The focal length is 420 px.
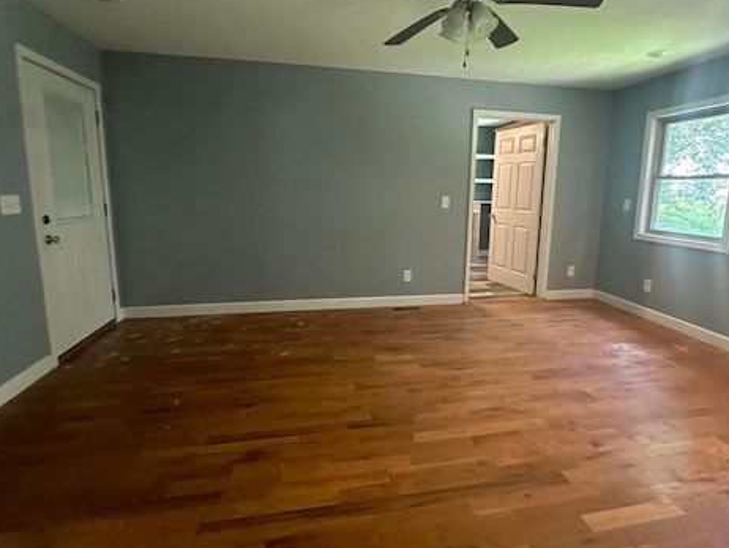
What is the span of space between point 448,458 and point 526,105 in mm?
3895

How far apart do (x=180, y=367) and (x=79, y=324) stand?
107 centimetres

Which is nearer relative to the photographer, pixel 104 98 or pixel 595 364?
pixel 595 364

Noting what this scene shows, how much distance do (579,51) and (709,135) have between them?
4.90ft

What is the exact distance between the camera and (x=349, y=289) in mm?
4533

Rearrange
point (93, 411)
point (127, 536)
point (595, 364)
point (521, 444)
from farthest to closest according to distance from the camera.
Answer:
point (595, 364)
point (93, 411)
point (521, 444)
point (127, 536)

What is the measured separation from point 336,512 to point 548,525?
83 cm

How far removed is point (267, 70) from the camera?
3981mm

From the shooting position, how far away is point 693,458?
197 cm

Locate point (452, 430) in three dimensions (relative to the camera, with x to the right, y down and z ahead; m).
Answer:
(0.48, 0.84, 2.28)

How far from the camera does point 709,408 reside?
2418 mm

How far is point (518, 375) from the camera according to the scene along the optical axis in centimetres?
291

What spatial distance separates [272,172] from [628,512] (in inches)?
148

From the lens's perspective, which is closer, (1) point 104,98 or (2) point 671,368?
(2) point 671,368

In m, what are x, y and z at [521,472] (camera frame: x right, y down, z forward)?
(0.73, 0.91, 1.93)

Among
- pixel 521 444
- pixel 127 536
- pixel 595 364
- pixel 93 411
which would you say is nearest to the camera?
pixel 127 536

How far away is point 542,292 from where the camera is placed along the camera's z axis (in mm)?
4910

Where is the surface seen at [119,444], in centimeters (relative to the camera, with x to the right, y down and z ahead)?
(-121, 85, 226)

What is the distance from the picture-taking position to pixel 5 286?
8.77ft

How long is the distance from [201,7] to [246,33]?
1.62 ft

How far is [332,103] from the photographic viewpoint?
4.12 m

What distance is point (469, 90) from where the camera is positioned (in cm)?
430
